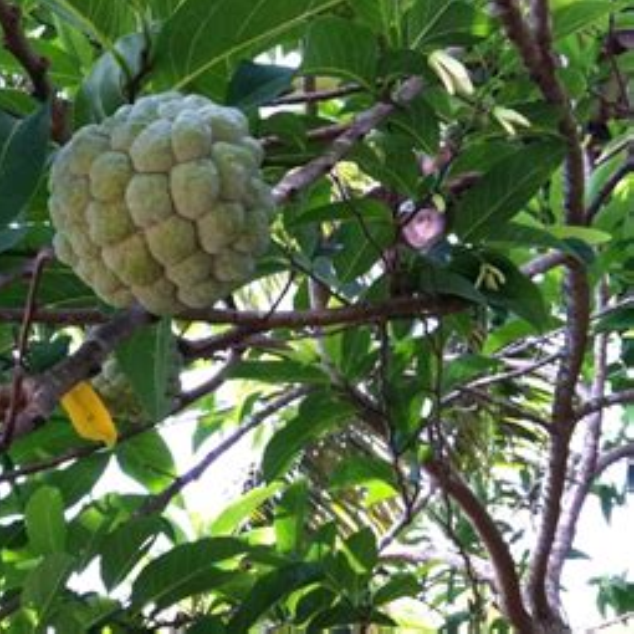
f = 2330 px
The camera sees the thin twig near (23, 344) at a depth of 85.6 cm.
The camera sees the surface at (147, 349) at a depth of 104.6 cm.
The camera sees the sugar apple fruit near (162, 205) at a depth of 86.0 cm.
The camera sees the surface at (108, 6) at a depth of 94.1 cm.
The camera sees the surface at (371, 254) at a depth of 114.9 cm.
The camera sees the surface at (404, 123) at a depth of 105.5 cm.
